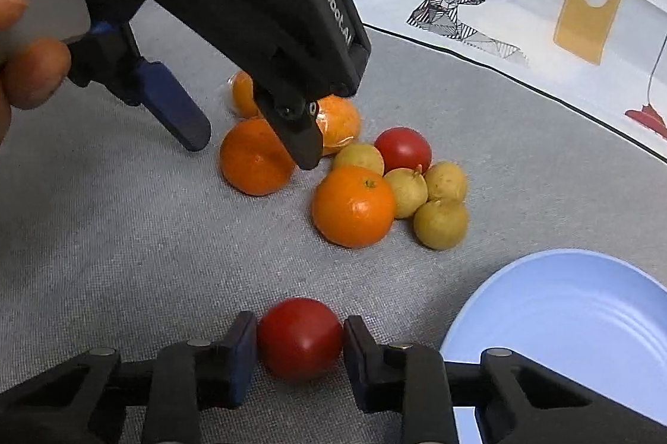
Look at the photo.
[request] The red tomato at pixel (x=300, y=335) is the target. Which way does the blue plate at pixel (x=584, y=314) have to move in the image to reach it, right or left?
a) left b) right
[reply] a
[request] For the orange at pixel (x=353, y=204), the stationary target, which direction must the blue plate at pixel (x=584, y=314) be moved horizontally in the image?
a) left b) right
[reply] a
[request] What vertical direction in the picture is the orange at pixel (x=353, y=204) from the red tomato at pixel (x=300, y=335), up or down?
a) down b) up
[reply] b
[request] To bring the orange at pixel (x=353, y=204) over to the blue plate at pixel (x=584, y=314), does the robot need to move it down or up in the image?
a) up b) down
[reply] b
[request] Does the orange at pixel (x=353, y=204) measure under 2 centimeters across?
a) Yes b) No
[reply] b
